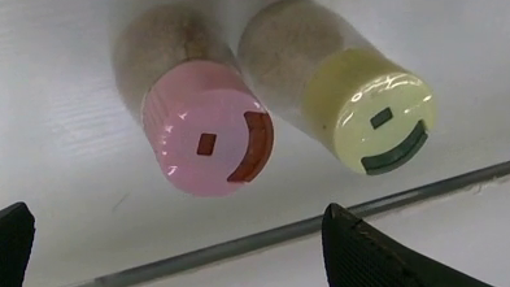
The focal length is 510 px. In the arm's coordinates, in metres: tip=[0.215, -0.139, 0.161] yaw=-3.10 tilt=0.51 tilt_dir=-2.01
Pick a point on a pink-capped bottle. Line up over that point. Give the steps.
Pink-capped bottle: pixel (206, 143)
Where the gripper would land: (144, 134)
Error right in the image ~ 0.022 m
Error up in the image ~ -0.001 m
Image right, in the arm's axes = (cos(yaw), sin(yaw)) = (cos(-3.10), sin(-3.10)) = (-0.999, -0.042)
Image up, in the arm's axes = (-sin(yaw), cos(yaw)) = (0.042, -0.999)
Move = error right * image right + error up * image up = 0.022 * (-0.999, -0.042) + (-0.001) * (0.042, -0.999) = (-0.022, 0.000) m
New position = tip + move = (0.215, -0.139) + (-0.022, 0.000) = (0.193, -0.139) m
Distance to move = sqrt((-0.022)**2 + 0.000**2) = 0.022 m
Lined up already (within 0.02 m)? 0.022 >= 0.02, so no
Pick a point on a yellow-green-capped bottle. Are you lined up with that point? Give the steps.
Yellow-green-capped bottle: pixel (382, 116)
Where the gripper would land: (144, 134)
Error right in the image ~ 0.095 m
Error up in the image ~ 0.004 m
Image right, in the arm's axes = (cos(yaw), sin(yaw)) = (cos(-3.10), sin(-3.10)) = (-0.999, -0.042)
Image up, in the arm's axes = (-sin(yaw), cos(yaw)) = (0.042, -0.999)
Move = error right * image right + error up * image up = 0.095 * (-0.999, -0.042) + 0.004 * (0.042, -0.999) = (-0.095, -0.008) m
New position = tip + move = (0.215, -0.139) + (-0.095, -0.008) = (0.120, -0.147) m
Distance to move = sqrt((-0.095)**2 + (-0.008)**2) = 0.095 m
Lined up (within 0.02 m)? 0.095 >= 0.02, so no
